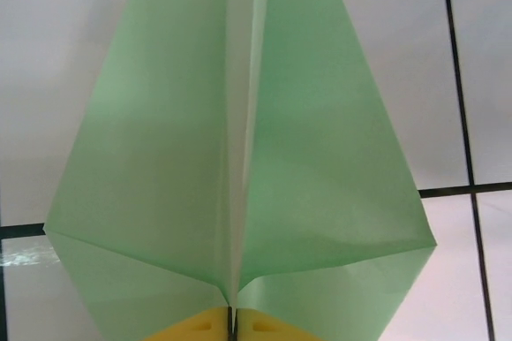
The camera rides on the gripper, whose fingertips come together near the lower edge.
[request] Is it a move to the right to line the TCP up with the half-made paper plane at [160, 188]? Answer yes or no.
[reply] No
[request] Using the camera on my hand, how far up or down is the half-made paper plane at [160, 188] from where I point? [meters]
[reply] up by 0.021
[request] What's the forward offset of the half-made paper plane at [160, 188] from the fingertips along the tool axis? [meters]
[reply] 0.043
